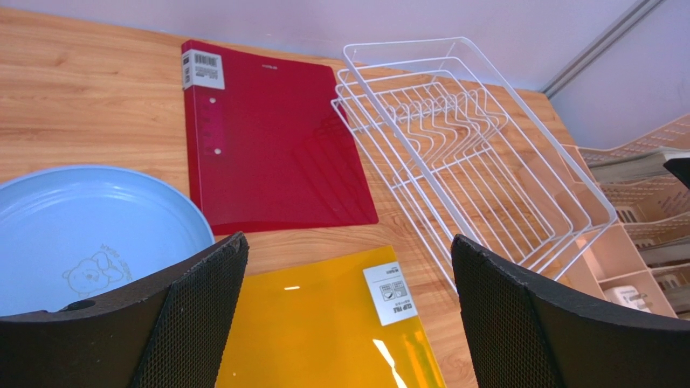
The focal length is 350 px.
Q1. How far in front of the end effector tip, along its axis, is the yellow folder at 310,340?
A1. 44mm

Q2. How far are the gripper fingertips from the blue plate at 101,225?
A2. 309mm

Q3. is the gripper right of the red folder at 276,173
True or false?
A3. True

Q4. Before grasping the yellow folder at 310,340, does the gripper need to go left? True or false?
A4. True

Q5. How far ahead of the fingertips, in the direction they point, is the red folder at 276,173?
A5. 247mm

